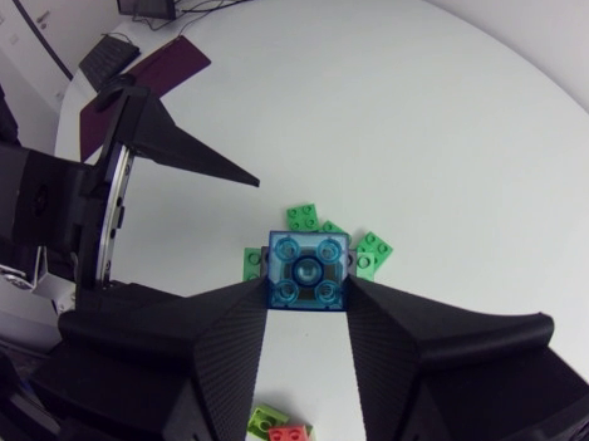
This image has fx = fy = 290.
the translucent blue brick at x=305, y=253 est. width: 3 cm
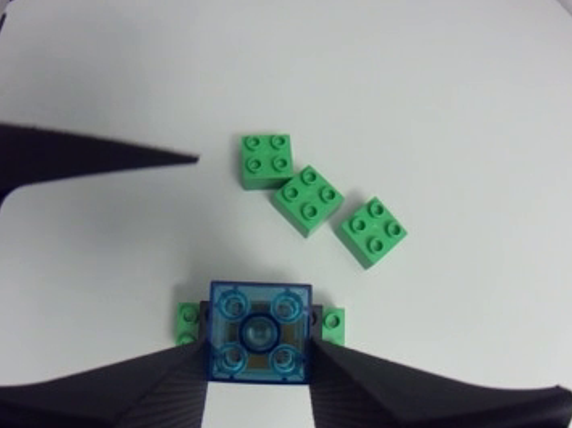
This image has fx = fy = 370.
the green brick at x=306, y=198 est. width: 3 cm
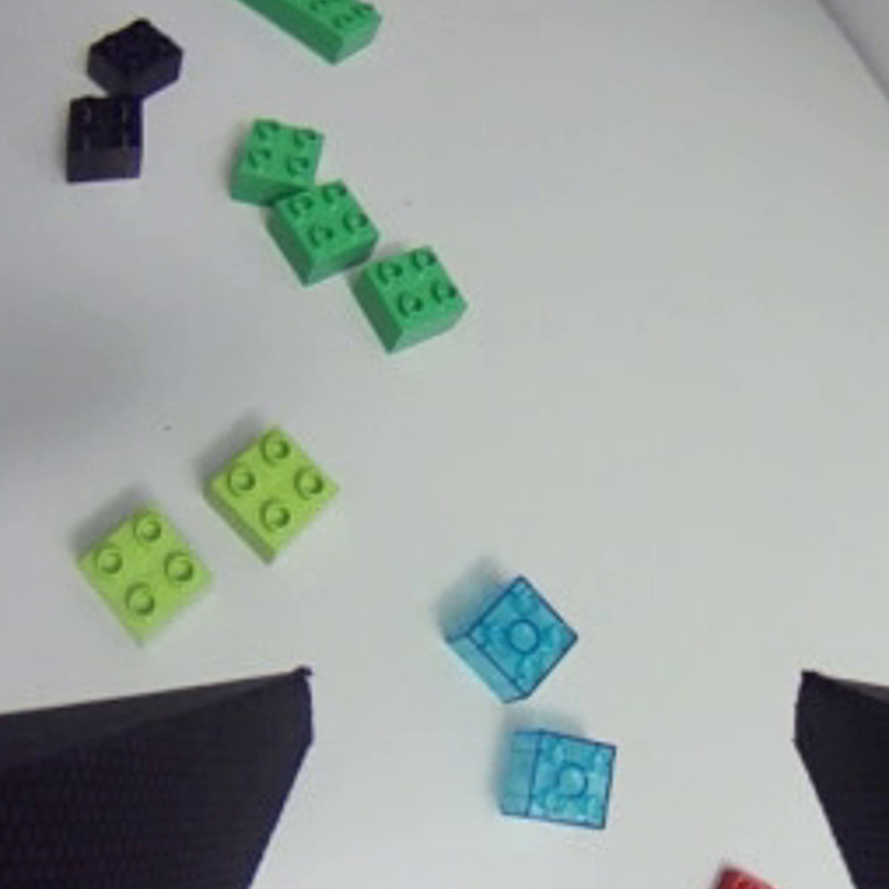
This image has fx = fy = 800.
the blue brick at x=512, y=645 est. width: 3 cm
